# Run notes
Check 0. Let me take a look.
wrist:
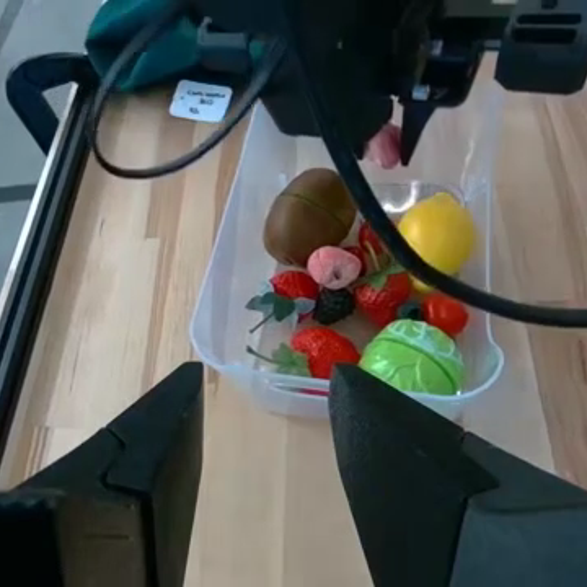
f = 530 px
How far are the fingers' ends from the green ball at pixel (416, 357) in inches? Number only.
6
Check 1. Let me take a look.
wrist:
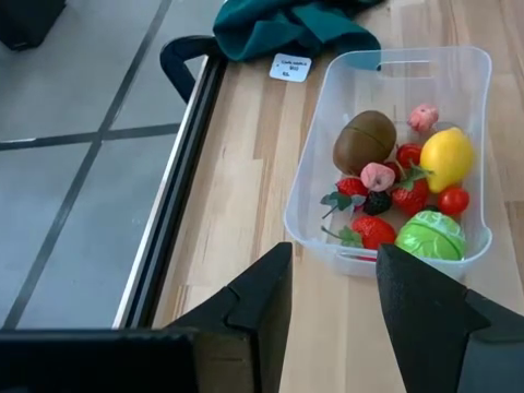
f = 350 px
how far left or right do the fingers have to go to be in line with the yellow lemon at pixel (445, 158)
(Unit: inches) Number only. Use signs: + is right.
+4
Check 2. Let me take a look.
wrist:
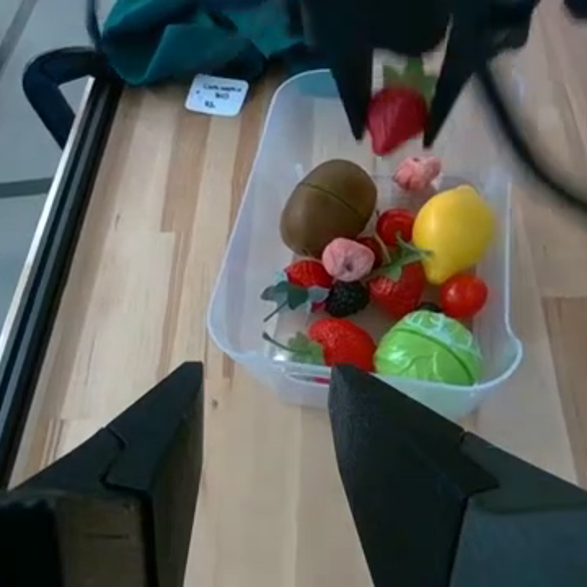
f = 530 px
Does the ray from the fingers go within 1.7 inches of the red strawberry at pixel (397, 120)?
No.
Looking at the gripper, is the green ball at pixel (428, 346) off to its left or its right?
right
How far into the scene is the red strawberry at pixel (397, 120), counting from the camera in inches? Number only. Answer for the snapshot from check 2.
10
